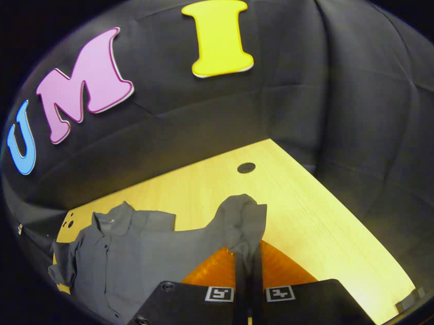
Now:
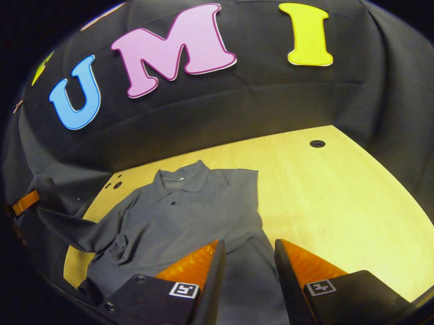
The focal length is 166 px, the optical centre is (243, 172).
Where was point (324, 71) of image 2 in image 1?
[246, 77]
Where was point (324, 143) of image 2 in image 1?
[254, 166]
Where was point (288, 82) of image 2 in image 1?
[200, 101]
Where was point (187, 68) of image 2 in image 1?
[90, 107]
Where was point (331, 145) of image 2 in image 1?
[262, 167]
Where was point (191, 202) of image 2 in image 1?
[117, 248]
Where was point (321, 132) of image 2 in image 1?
[254, 150]
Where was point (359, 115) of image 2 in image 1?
[299, 123]
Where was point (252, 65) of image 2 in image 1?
[153, 89]
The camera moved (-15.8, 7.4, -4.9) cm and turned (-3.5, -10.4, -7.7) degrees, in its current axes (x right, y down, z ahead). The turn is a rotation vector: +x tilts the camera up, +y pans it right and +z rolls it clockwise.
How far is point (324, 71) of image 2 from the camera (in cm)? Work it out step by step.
Same point in image 1: (246, 77)
Lens distortion: too large to triangulate
Estimated depth ~ 40.9 cm
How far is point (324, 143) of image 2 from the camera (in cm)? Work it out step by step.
Same point in image 1: (254, 166)
Lens distortion: too large to triangulate
Estimated depth ~ 51.1 cm
